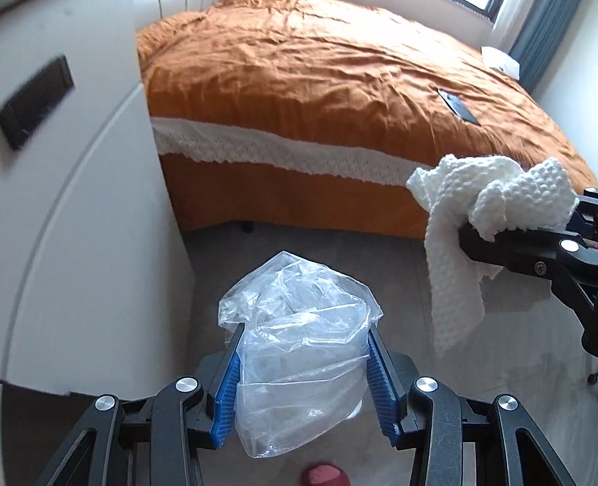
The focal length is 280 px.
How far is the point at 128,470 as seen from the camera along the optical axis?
0.049 meters

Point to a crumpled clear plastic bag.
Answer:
[298, 342]

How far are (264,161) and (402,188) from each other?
29.0 centimetres

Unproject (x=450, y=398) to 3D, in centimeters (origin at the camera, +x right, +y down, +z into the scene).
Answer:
(4.3, 4.4, 6.4)

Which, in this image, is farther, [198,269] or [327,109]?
[198,269]

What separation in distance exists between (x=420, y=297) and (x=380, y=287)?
0.472ft

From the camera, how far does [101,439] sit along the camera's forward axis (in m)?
0.046

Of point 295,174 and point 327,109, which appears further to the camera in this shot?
point 295,174

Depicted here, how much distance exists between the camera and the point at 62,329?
176mm

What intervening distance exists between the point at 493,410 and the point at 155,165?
1.489 feet

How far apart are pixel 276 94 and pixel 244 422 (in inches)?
19.30

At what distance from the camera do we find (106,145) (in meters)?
0.232

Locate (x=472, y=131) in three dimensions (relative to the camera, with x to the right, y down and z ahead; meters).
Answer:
(0.389, -0.260, 0.524)

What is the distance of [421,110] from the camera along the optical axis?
0.508m

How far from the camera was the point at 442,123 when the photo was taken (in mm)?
510

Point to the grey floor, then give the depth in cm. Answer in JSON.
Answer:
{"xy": [312, 249], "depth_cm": 85.0}

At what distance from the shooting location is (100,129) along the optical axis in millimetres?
214

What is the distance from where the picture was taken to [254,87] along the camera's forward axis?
0.451 metres

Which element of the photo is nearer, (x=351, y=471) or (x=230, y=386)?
(x=230, y=386)
